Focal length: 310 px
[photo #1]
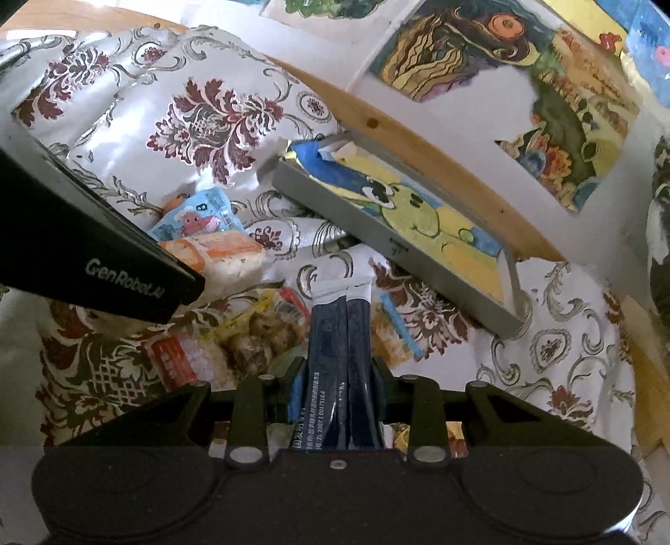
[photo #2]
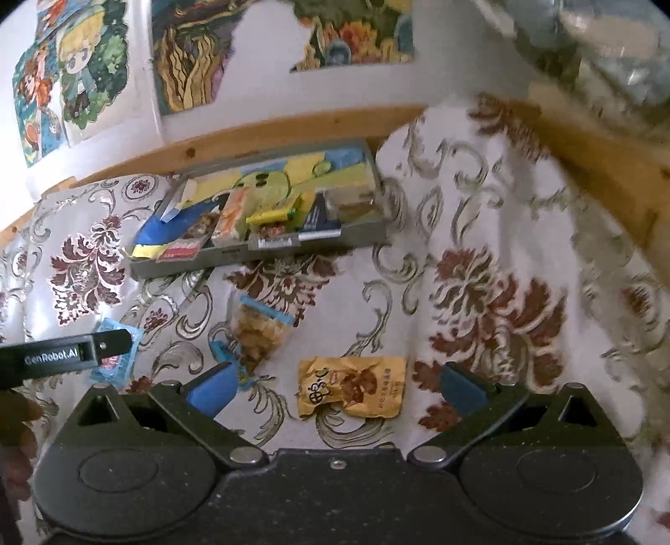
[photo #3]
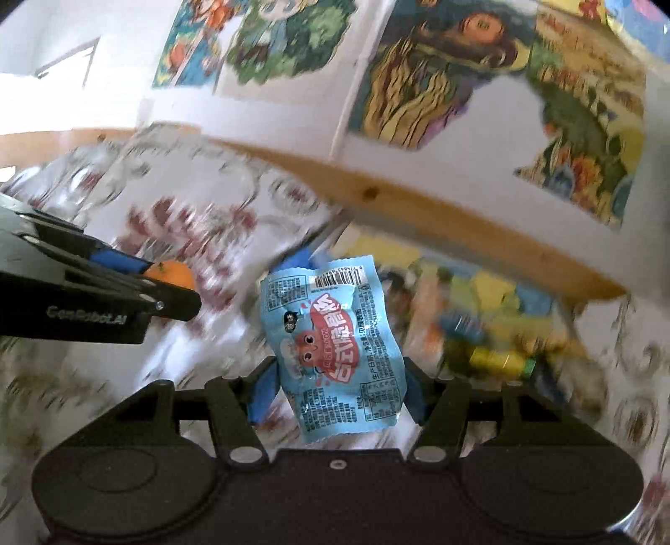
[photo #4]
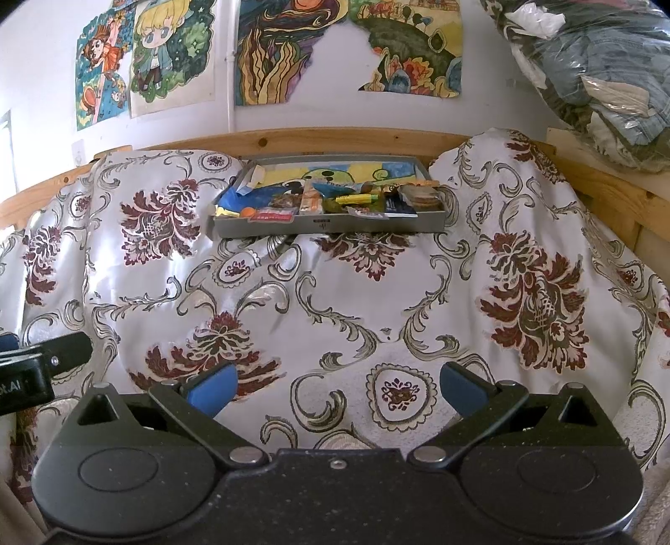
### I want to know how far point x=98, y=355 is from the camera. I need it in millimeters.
about 261mm

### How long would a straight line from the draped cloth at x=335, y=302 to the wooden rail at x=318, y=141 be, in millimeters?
about 390mm

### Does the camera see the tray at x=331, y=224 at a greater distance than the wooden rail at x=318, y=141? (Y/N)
N

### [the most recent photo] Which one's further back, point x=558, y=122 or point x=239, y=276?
point x=558, y=122

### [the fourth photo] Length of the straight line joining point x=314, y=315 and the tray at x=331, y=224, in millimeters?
about 141mm

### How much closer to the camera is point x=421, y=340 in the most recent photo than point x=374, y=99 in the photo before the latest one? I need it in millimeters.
126mm

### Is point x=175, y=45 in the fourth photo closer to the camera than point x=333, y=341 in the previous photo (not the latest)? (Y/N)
N

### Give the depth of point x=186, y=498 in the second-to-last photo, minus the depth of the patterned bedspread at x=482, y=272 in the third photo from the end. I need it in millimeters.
-202mm

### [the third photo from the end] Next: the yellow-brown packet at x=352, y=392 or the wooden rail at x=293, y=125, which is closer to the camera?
the yellow-brown packet

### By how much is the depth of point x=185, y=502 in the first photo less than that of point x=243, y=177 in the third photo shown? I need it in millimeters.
320mm

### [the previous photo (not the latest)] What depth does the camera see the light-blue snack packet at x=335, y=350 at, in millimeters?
about 132mm

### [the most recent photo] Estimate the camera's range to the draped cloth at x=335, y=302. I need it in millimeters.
about 389mm

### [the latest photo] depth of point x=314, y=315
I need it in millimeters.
about 380mm

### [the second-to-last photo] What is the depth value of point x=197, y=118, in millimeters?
about 556mm

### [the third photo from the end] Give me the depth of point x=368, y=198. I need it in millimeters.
about 333mm

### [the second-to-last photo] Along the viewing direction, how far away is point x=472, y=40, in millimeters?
about 371mm

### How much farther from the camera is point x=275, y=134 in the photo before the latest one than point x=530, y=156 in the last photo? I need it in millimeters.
110mm

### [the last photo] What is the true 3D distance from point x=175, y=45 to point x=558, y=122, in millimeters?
about 993mm

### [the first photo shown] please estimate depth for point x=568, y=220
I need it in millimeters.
about 518mm

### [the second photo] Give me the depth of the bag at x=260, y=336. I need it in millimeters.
about 320mm

